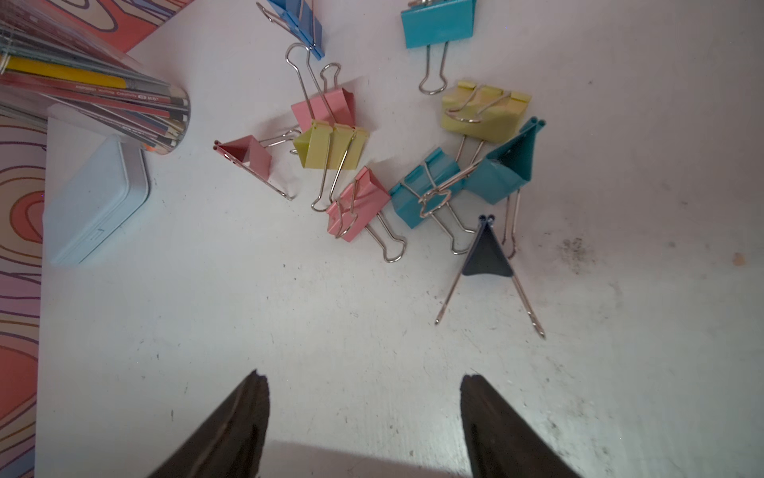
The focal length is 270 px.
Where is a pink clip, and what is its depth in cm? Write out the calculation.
Location: (372, 198)
Endpoints: (331, 234), (378, 181)
Size in pixels = sqrt((378 - 331)^2 + (234 - 181)^2) = 71 px
Physical size: about 5.7 cm
Distance = focal length * physical size / size in pixels = 270 * 5.7 / 71 = 21.7 cm
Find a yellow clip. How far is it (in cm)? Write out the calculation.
Location: (484, 112)
Endpoints: (478, 138), (489, 86)
Size in pixels = sqrt((489 - 478)^2 + (138 - 86)^2) = 53 px
Physical size: about 3.5 cm
Distance = focal length * physical size / size in pixels = 270 * 3.5 / 53 = 17.8 cm
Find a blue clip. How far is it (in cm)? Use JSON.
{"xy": [499, 176], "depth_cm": 14.9}
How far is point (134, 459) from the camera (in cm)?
30.0
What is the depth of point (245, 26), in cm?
29.9
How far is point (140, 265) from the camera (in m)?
0.329
